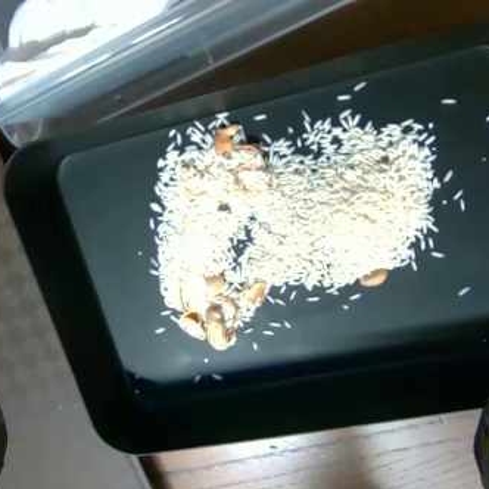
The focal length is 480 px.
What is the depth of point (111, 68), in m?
0.17
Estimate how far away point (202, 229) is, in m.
0.28
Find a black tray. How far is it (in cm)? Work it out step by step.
Position in the image: (426, 351)
Endpoints: (280, 77), (365, 421)
Size in pixels = sqrt((365 - 280)^2 + (421 - 77)^2) = 354 px
Physical size: about 19.1 cm
Depth = focal length * physical size / size in pixels = 480 * 19.1 / 354 = 25.9 cm
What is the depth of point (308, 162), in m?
0.26
